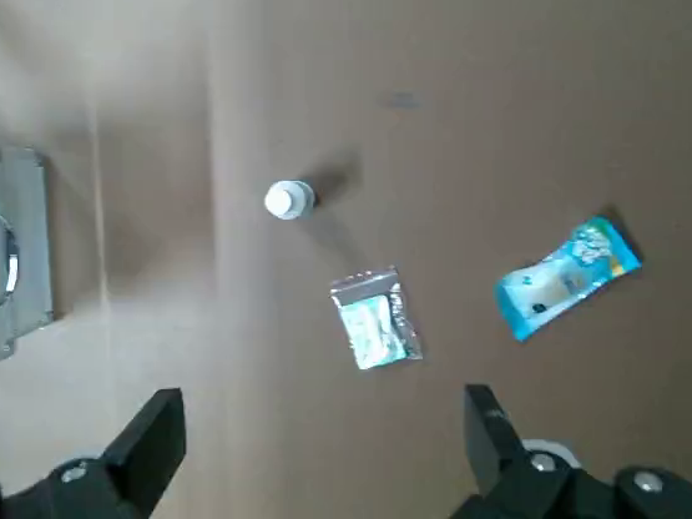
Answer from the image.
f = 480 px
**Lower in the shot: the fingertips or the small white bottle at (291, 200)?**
The fingertips.

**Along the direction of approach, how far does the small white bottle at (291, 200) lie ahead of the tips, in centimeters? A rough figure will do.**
Approximately 40 cm.

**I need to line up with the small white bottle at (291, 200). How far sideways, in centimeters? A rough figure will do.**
Left: 6 cm.

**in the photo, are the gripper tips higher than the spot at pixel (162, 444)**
Yes.

